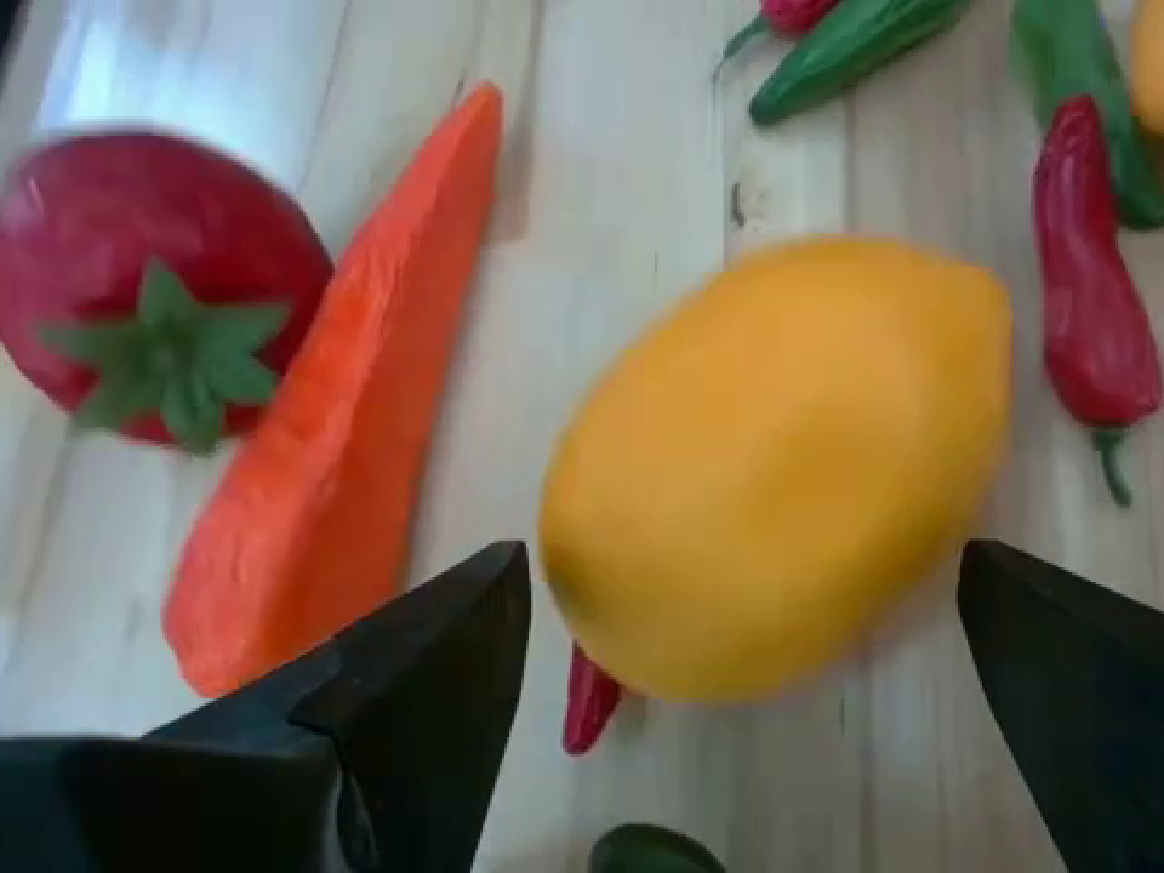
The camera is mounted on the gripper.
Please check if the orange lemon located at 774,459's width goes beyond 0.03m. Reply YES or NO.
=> YES
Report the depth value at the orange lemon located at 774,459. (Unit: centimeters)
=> It's 10.3cm away.
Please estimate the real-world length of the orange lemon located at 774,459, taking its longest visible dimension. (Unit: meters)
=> Somewhere around 0.080m.
